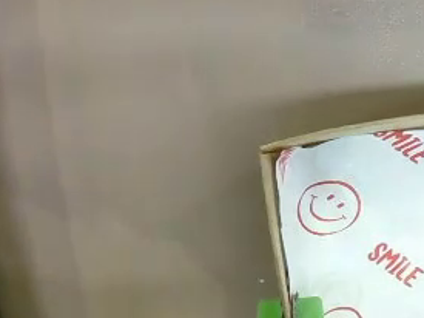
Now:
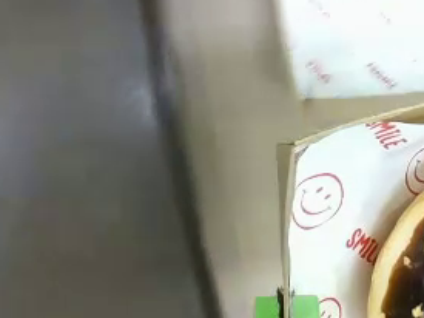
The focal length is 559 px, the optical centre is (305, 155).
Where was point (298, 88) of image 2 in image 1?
out of view
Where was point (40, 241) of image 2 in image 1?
out of view
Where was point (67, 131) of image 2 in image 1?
out of view
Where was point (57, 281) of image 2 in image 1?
out of view
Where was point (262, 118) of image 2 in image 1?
out of view
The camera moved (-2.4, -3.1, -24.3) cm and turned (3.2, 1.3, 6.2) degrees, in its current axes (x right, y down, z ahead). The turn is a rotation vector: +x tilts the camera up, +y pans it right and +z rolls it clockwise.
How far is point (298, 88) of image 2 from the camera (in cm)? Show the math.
In image 1: out of view, so can't triangulate
Depth ≈ 38.0 cm
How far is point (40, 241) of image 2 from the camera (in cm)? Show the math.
In image 1: out of view, so can't triangulate
Depth ≈ 37.9 cm
